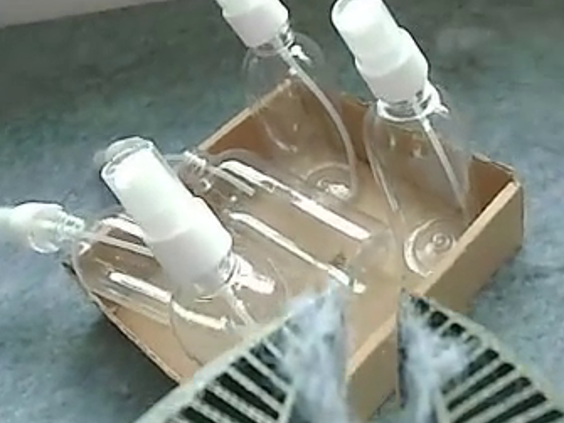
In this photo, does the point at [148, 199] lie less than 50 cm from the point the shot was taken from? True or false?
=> True
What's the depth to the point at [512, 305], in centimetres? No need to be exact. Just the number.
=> 32
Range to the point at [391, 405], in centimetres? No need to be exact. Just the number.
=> 31
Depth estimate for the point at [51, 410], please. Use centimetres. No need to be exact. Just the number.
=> 37
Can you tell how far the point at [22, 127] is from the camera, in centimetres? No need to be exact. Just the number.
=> 52
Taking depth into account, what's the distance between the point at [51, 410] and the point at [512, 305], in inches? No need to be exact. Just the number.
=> 8
